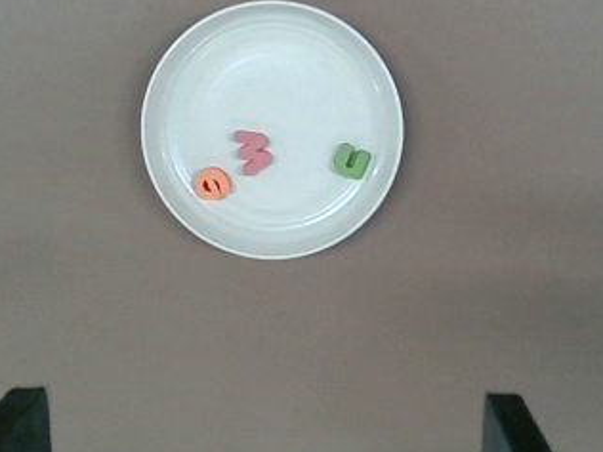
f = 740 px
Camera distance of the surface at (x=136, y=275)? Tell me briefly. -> The surface at (x=136, y=275) sits about 0.618 m away.
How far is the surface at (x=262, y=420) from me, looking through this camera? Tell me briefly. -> Looks like 0.650 m.
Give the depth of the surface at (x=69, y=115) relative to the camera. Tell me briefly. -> The depth is 0.582 m.
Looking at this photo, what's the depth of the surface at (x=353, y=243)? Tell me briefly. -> Its depth is about 0.604 m.
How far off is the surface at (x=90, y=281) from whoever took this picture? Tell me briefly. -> Close to 0.620 m.
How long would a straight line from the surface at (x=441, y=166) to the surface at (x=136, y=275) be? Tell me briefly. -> It's about 0.264 m.
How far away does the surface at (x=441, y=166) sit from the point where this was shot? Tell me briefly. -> Estimated at 0.585 m.
